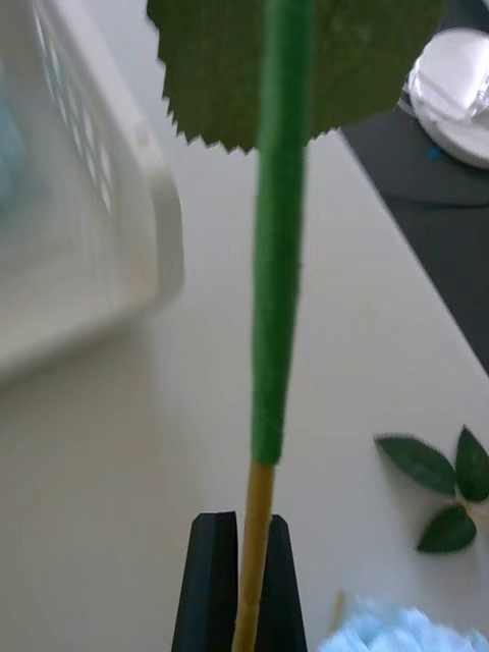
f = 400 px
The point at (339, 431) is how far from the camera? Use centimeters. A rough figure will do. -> 32
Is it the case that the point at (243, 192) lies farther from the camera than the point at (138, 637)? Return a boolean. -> true
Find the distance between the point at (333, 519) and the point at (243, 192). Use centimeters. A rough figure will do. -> 28
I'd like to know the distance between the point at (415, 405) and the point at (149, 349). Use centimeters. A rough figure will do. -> 23
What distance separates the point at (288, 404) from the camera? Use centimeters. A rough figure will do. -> 32
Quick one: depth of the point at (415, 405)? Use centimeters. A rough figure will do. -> 34
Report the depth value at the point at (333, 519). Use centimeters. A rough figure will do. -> 31
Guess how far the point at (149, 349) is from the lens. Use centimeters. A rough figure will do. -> 30
